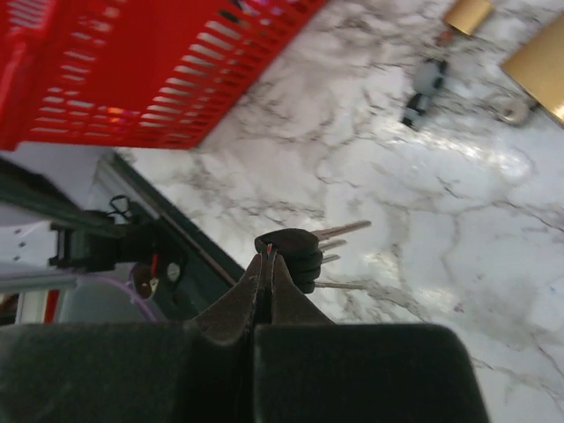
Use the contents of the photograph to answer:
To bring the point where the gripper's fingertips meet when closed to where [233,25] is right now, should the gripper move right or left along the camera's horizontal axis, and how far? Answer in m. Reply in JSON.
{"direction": "left", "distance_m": 0.044}

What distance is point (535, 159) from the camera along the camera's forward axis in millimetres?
250

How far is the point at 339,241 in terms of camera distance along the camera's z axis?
345 millimetres

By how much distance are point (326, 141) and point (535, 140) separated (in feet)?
0.606

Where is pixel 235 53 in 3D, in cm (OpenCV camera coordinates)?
(-5.4, -17.7, 38.0)

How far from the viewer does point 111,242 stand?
49.5 cm

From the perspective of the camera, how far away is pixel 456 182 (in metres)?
0.284

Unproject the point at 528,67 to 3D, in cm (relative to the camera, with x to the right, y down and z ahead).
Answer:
(17.2, -10.3, 24.1)

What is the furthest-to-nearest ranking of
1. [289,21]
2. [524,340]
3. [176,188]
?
1. [176,188]
2. [289,21]
3. [524,340]

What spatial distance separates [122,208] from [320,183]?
44.3cm

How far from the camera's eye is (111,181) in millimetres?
705

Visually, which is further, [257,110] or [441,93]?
[257,110]

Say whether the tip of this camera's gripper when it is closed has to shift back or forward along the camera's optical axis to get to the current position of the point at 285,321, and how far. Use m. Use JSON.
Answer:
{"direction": "back", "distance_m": 0.072}

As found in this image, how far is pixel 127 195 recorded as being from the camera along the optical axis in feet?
2.149

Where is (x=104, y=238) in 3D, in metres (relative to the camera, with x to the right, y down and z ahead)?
(-0.250, 0.035, 0.478)

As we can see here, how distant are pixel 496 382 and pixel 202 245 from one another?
38.0 centimetres

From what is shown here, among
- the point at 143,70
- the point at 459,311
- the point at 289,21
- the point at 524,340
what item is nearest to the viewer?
the point at 524,340

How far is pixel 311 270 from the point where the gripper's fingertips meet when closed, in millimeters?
24

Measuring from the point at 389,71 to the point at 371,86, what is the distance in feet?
0.068

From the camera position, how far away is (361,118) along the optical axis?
13.52 inches

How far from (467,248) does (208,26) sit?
0.310 meters

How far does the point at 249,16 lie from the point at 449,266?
0.988ft

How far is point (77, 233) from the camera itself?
1.489 ft

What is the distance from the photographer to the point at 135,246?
0.536 meters

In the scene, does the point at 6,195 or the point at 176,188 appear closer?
the point at 6,195

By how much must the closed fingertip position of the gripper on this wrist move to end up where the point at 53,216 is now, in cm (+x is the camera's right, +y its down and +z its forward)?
(-9.6, -1.8, 0.3)

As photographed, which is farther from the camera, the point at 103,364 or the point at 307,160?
the point at 307,160
